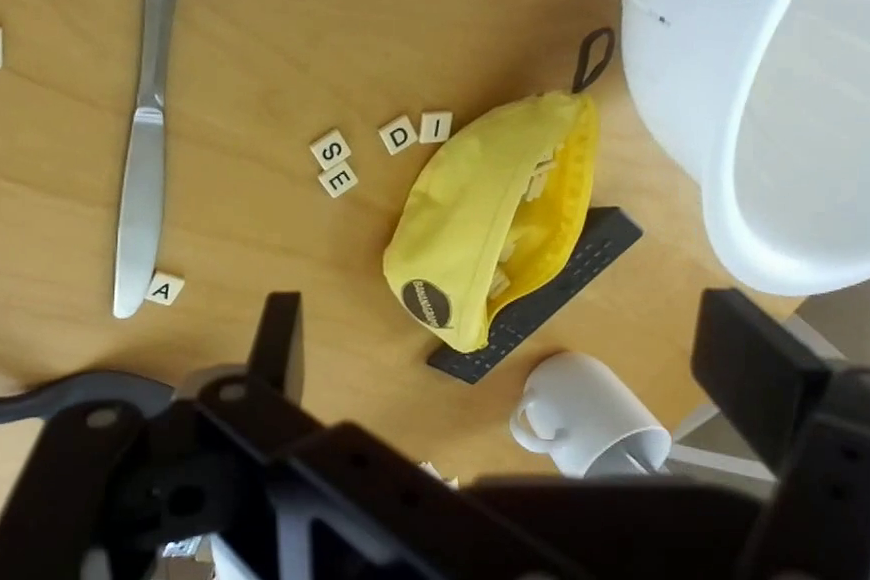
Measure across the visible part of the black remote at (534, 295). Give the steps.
Physical size: about 17.7 cm
Opposite edges: (448, 374), (625, 214)
Apparent size = sqrt((625 - 448)^2 + (374 - 214)^2) = 239 px
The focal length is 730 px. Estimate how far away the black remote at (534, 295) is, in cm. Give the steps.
Depth = focal length * physical size / apparent size = 730 * 17.7 / 239 = 54.1 cm
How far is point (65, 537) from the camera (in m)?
0.089
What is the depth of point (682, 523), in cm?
9.5
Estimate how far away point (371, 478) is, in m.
0.093
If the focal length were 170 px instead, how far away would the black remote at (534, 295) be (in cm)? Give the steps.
Depth = focal length * physical size / apparent size = 170 * 17.7 / 239 = 12.6 cm
